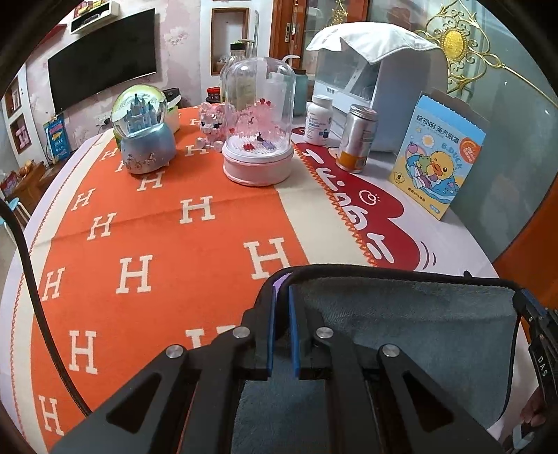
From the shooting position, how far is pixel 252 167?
27.7 centimetres

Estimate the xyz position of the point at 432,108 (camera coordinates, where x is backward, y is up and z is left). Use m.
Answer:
(-0.215, 0.192, -0.233)

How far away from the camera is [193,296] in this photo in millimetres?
186

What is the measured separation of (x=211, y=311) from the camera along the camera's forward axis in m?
0.179

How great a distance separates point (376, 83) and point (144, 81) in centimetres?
191.1

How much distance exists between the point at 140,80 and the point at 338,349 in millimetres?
2123

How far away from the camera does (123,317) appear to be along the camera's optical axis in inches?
6.27

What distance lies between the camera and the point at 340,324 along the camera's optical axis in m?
0.159

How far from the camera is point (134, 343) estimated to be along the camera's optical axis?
5.73 inches

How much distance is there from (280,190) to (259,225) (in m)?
0.074

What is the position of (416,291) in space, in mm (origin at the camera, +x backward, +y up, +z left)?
(-181, -56, -142)

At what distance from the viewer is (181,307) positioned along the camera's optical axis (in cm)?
17.8

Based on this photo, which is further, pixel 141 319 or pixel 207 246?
pixel 207 246

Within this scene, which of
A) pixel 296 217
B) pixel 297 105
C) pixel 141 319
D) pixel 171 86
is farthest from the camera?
pixel 171 86

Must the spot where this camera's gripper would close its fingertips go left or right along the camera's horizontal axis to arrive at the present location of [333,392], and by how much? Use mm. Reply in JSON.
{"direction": "right", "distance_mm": 16}

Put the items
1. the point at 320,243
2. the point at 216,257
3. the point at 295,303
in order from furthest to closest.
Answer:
the point at 320,243 → the point at 216,257 → the point at 295,303

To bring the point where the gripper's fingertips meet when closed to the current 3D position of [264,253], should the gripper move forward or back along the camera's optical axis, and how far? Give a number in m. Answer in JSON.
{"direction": "forward", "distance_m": 0.094}

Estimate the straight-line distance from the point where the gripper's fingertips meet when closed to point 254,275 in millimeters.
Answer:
80

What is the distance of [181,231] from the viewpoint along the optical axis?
0.235 meters

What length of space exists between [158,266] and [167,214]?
0.265ft

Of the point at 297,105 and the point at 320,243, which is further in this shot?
the point at 297,105

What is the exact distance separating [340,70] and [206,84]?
1540mm

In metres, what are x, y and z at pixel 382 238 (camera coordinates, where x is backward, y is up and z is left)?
(-0.254, -0.001, -0.134)

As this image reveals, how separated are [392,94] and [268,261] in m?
0.370

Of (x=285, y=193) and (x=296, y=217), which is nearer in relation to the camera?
(x=296, y=217)

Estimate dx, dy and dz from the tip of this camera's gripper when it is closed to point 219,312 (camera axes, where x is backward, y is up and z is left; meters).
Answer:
(-0.048, -0.033, 0.052)

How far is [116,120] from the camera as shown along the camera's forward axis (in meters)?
0.233
